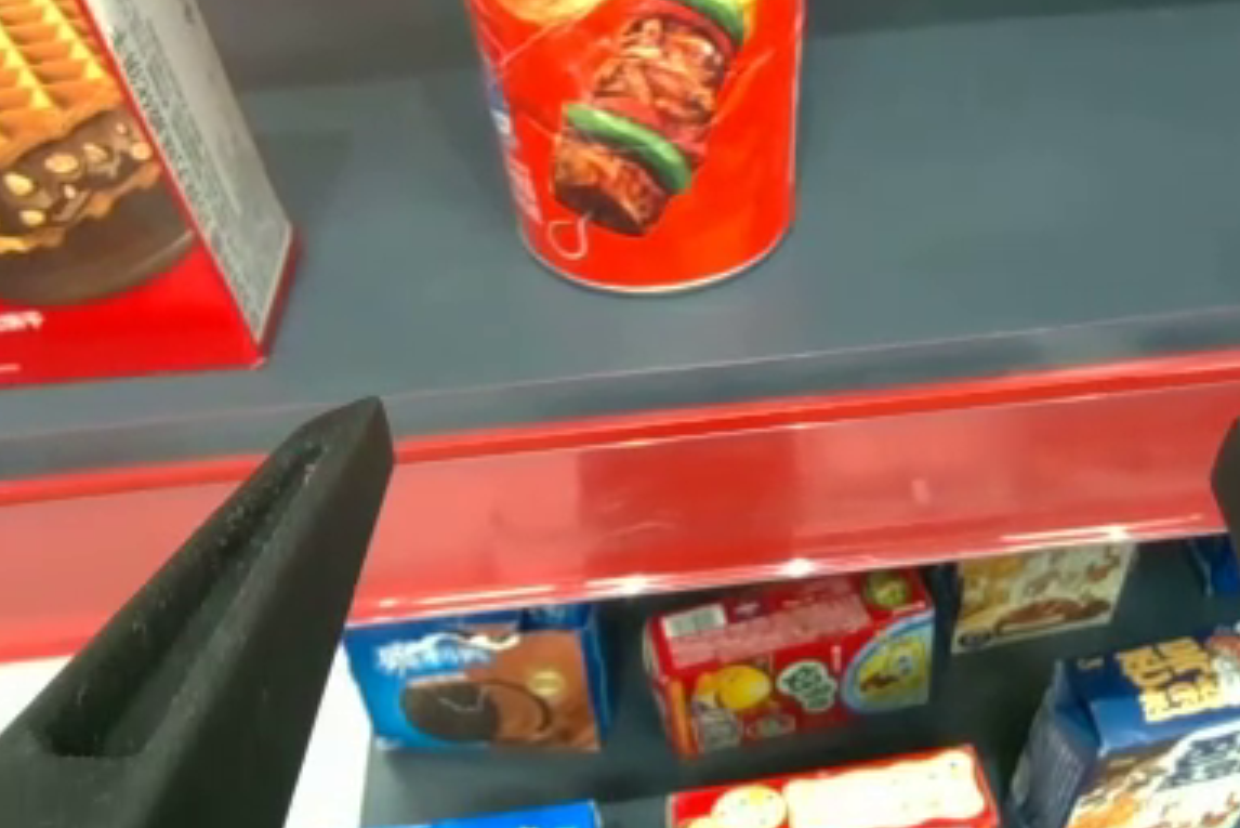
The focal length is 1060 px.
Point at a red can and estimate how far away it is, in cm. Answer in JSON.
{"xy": [634, 1], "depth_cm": 18.3}
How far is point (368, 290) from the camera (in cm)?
23.6
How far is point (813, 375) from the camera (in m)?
0.217
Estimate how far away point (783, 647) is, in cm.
52.8
